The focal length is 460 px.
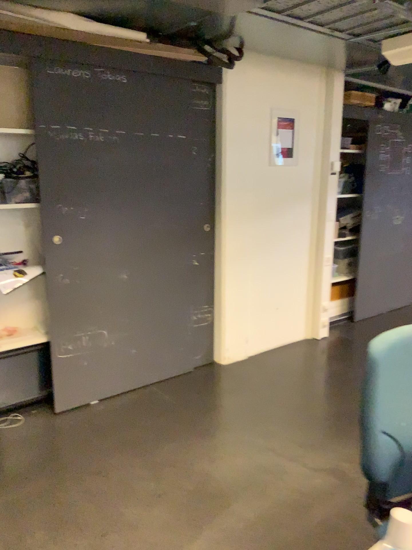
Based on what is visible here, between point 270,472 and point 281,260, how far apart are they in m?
1.87

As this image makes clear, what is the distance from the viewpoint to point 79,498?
206 cm

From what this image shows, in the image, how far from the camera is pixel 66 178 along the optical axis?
2.58 metres

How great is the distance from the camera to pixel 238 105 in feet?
10.5

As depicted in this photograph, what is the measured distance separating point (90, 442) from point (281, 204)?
221 cm

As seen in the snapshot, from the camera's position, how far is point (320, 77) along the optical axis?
12.0 ft

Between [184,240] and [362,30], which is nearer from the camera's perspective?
[362,30]

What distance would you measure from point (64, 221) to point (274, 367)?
6.14 ft

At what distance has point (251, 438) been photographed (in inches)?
99.4

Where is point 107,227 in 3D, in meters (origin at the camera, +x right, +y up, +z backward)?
(-0.61, 0.28, -2.79)

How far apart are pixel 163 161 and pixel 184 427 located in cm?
164

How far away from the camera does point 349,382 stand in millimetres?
3178

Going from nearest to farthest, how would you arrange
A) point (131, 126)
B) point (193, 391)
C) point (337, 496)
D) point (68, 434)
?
point (337, 496)
point (68, 434)
point (131, 126)
point (193, 391)

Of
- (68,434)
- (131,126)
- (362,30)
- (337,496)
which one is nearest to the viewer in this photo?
(337,496)

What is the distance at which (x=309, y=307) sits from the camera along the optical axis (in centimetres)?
400

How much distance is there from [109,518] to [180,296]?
5.11ft

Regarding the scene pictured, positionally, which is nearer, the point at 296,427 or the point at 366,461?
the point at 366,461

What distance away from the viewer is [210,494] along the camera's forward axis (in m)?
2.08

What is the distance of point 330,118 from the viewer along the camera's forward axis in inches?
147

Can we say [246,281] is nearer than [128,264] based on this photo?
No

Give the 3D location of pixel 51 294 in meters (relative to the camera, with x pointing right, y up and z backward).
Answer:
(-0.90, -0.12, -2.65)

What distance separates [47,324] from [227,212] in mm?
1447

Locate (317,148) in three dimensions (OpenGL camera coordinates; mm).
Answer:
(904, 1020, -3748)
